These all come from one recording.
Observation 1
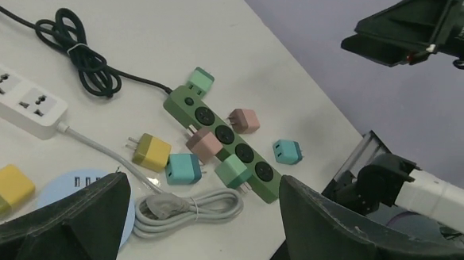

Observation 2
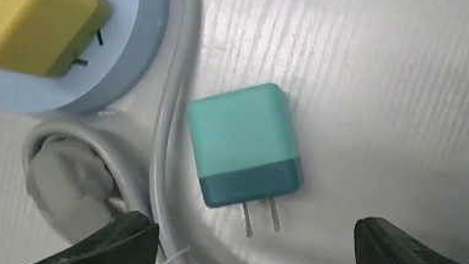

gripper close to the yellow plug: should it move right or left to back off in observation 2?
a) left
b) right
b

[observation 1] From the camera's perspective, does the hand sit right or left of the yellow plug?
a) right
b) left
a

